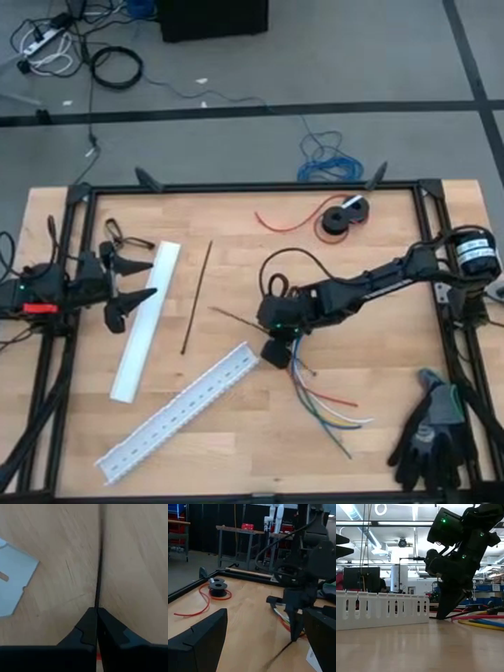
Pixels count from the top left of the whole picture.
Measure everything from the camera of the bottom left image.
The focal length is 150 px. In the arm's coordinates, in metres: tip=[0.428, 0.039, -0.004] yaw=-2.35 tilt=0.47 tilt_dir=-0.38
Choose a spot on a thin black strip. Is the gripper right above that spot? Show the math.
Thin black strip: pixel (100, 562)
Where the gripper would land: (95, 614)
Gap right in the image: about 0.004 m
Gap up in the image: about 0.036 m
Image right, in the arm's axes = (cos(yaw), sin(yaw)) = (cos(-2.35), sin(-2.35)) = (-0.703, -0.711)
Image up, in the arm's axes = (-sin(yaw), cos(yaw)) = (0.711, -0.703)
Move = gap right * image right + gap up * image up = 0.004 * (-0.703, -0.711) + 0.036 * (0.711, -0.703) = (0.023, -0.028) m
Target = tip + move = (0.428, 0.039) + (0.023, -0.028) = (0.451, 0.011) m
Distance to move = sqrt(0.023^2 + (-0.028)^2) = 0.036 m
Lined up (within 0.02 m)? 0.036 >= 0.02, so no
